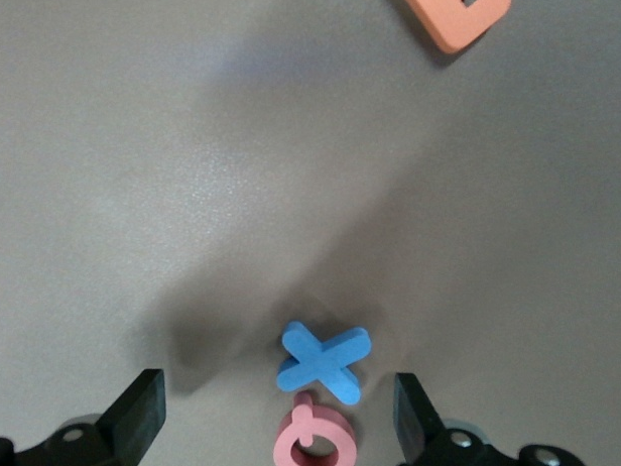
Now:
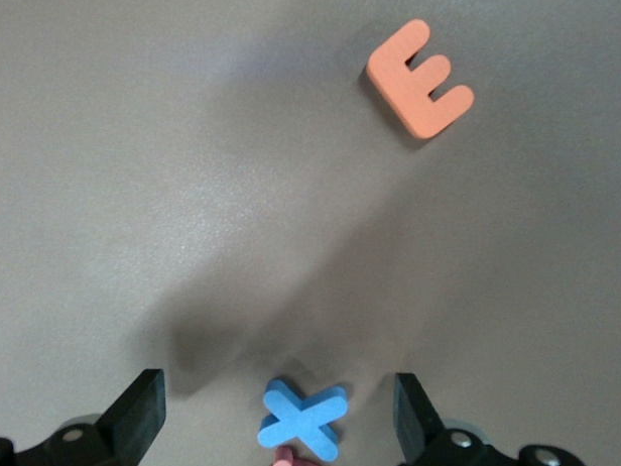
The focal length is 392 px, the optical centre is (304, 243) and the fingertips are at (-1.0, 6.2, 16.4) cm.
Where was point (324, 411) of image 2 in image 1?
[346, 351]
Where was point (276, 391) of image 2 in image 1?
[296, 331]
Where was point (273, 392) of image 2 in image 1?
[292, 333]
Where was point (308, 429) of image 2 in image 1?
[330, 371]
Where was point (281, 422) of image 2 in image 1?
[301, 364]
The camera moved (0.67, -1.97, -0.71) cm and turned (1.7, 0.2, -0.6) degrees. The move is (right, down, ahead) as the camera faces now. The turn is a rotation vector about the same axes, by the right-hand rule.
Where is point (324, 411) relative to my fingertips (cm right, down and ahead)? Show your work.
In image 1: (346, 351)
Lens distortion: small
With the camera's turn undone = (346, 351) rotated by (-1.7, -0.2, 0.6) degrees = (344, 364)
Parallax in y = 364 - 411 = -47 px
Pixels from centre = 364 - 243 = 121 px
Depth = (focal length × move down - pixels from centre × move ahead) / parallax = (392 × (-1.97) - 121 × (-0.71)) / (-47) = (-772.24 - (-85.91)) / (-47) = -686.33 / (-47) = 14.6 cm
Right of the camera = (x - centre x) × depth / focal length = (324 - 304) × 14.6 / 392 = 0.7 cm
Down from the camera = (y - centre y) × depth / focal length = (411 - 243) × 14.6 / 392 = 6.3 cm
From the fingertips = (right, down, depth) - fingertips = (0.7, 6.3, 14.6) - (-1.0, 6.2, 16.4) = (1.7, 0.1, -1.8) cm
Would the fingertips close on that exact spot? yes
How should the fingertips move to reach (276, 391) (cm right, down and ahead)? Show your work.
In image 1: (296, 331)
Lens distortion: small
With the camera's turn undone = (296, 331) rotated by (-1.7, -0.2, 0.6) degrees = (294, 343)
Parallax in y = 343 - 391 = -48 px
Pixels from centre = 343 - 243 = 100 px
Depth = (focal length × move down - pixels from centre × move ahead) / parallax = (392 × (-1.97) - 100 × (-0.71)) / (-48) = (-772.24 - (-71)) / (-48) = -701.24 / (-48) = 14.6 cm
Right of the camera = (x - centre x) × depth / focal length = (276 - 304) × 14.6 / 392 = -1.0 cm
Down from the camera = (y - centre y) × depth / focal length = (391 - 243) × 14.6 / 392 = 5.5 cm
From the fingertips = (right, down, depth) - fingertips = (-1.0, 5.5, 14.6) - (-1.0, 6.2, 16.4) = (0.0, -0.7, -1.8) cm
Would the fingertips close on that exact spot? yes
